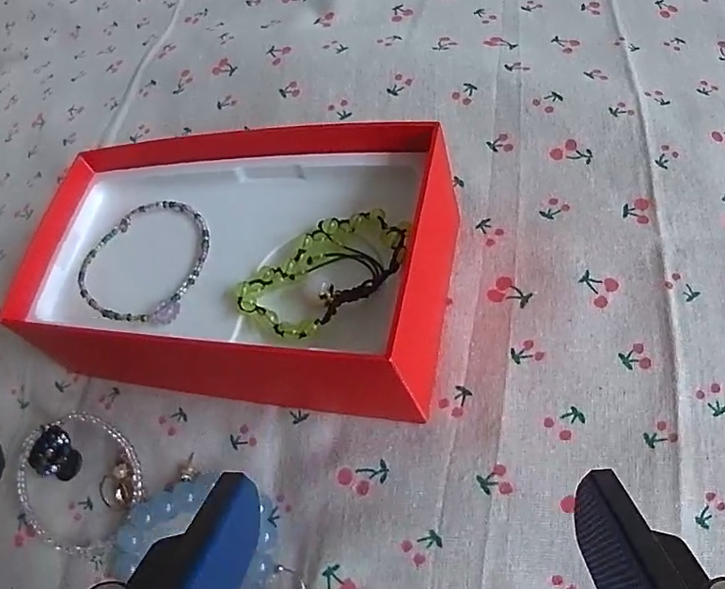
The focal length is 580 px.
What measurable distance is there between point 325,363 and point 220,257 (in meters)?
0.078

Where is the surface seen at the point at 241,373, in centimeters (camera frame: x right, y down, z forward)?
(-4.2, 2.6, 19.4)

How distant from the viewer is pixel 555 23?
0.290m

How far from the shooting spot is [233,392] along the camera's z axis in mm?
218

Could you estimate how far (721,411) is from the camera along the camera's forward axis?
0.175 metres

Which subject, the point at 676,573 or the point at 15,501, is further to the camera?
the point at 15,501

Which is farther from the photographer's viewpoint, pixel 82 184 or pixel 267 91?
pixel 267 91

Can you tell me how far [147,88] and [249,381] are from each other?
0.236m

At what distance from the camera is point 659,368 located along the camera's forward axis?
0.188 metres

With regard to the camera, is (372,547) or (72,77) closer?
(372,547)

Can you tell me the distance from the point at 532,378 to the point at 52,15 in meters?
0.491

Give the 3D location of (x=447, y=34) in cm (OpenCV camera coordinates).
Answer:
(4.4, -14.5, 29.7)

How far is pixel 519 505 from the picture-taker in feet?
0.586

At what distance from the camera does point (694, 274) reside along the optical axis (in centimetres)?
20.1

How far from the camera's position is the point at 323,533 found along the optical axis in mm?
195

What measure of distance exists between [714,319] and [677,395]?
3.6cm

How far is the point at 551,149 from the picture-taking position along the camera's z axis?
0.247m
